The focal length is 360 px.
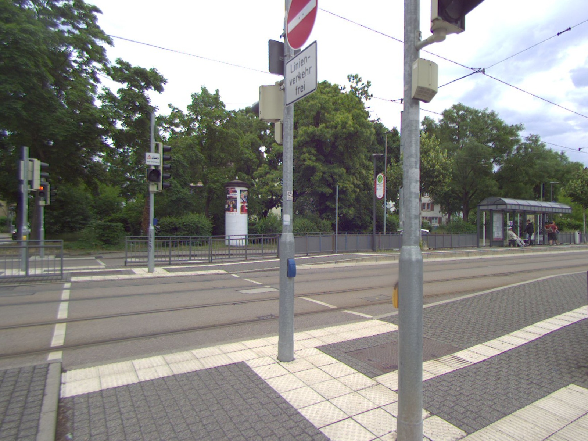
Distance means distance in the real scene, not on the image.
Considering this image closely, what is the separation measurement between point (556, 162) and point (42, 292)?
2023 inches

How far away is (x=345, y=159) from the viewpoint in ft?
90.0

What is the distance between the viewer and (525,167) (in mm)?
34250

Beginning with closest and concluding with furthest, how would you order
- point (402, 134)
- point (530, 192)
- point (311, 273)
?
point (402, 134) < point (311, 273) < point (530, 192)

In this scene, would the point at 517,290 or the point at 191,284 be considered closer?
the point at 517,290

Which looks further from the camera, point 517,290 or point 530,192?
point 530,192

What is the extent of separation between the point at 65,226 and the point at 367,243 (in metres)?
23.4

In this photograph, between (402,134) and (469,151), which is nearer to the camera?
(402,134)

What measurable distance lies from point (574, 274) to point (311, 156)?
1801 cm

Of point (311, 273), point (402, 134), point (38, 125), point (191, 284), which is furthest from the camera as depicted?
point (38, 125)

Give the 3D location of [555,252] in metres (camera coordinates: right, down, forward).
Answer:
(13.63, 1.61, 18.38)

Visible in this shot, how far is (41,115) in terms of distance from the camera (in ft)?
49.5

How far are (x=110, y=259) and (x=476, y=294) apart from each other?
12.9 metres

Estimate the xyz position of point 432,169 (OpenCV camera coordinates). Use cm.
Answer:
(662, -233, 1701)

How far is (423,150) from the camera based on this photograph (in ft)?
61.3

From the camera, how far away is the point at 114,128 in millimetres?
17612

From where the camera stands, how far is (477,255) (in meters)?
16.5

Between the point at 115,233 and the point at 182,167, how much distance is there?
608 centimetres

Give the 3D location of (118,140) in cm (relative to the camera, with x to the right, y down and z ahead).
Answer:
(-889, -390, 1868)

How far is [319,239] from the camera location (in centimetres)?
1613

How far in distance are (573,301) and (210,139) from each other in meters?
28.6

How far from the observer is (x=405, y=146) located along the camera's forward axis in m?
2.32

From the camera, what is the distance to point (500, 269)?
11.6m
